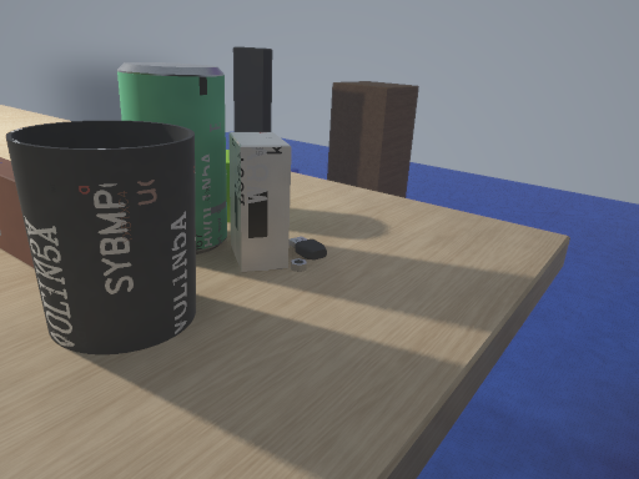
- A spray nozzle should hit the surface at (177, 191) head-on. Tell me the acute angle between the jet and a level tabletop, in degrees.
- approx. 2°
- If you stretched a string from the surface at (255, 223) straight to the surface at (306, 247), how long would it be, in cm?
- approx. 4.7 centimetres
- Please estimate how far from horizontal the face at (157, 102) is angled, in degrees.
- approx. 90°
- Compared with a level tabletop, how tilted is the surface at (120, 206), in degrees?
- approx. 88°
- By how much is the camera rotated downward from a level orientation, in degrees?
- approx. 21°
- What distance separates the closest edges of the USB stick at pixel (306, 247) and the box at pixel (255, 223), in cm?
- approx. 1.0 centimetres
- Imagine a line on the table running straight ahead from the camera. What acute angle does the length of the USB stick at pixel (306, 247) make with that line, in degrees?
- approx. 37°
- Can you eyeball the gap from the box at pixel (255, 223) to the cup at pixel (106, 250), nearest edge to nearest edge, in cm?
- approx. 3.9 centimetres
